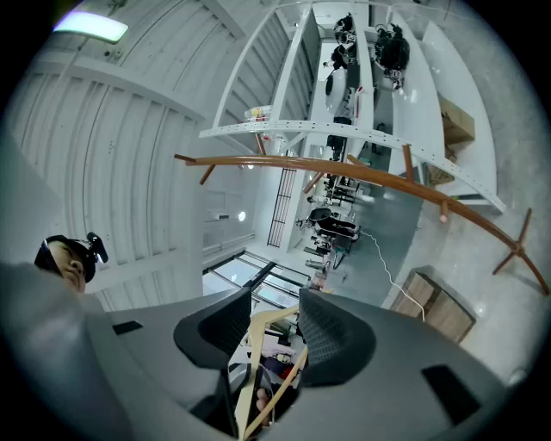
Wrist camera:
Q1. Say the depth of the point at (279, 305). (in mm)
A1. The camera is 3757 mm from the point at (279, 305).

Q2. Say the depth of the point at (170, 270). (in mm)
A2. The camera is 1553 mm from the point at (170, 270).

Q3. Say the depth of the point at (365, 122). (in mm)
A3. The camera is 382 mm from the point at (365, 122).

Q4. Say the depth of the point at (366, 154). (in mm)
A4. The camera is 2547 mm from the point at (366, 154).

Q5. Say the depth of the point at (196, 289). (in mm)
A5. The camera is 2090 mm from the point at (196, 289).

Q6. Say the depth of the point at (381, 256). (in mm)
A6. The camera is 1357 mm from the point at (381, 256).

